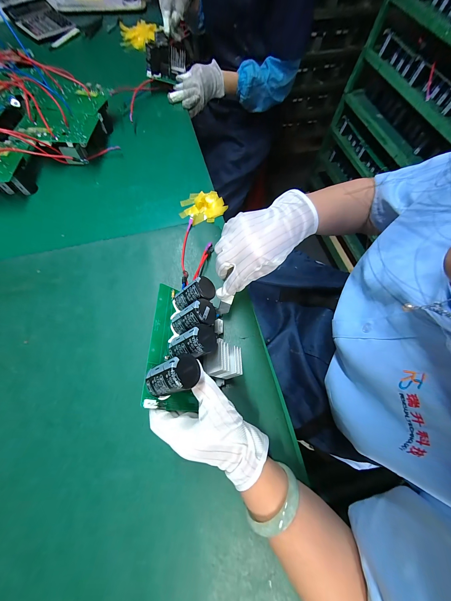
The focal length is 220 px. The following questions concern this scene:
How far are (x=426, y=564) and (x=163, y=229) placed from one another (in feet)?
1.684

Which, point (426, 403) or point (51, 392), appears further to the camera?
point (51, 392)

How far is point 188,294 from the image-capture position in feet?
0.952

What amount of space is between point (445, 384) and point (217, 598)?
1.093 feet

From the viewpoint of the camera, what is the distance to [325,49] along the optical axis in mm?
992

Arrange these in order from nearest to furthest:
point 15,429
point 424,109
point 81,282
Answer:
point 15,429, point 81,282, point 424,109

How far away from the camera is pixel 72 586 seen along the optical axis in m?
0.239

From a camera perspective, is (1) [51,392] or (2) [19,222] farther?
(2) [19,222]

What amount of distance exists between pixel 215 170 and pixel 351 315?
2.462ft

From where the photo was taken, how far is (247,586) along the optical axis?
24.5 cm

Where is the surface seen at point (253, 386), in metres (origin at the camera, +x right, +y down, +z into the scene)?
(0.041, 0.126, 0.321)

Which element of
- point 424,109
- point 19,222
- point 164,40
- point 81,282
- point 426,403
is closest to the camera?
point 426,403

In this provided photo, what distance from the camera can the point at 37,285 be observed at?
0.376 metres

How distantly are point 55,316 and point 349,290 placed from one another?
0.480m

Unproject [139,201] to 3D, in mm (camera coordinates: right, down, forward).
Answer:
(-184, -211, 466)

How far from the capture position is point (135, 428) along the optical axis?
298mm

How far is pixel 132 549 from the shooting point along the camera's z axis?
0.836 feet

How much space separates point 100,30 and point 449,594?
1310 mm

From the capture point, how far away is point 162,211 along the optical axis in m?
0.451

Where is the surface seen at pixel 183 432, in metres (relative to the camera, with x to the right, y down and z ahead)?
(-0.043, 0.135, 0.223)

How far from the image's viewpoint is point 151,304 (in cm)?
37.8

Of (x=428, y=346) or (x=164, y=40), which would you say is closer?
(x=428, y=346)

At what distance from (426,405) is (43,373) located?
0.464m
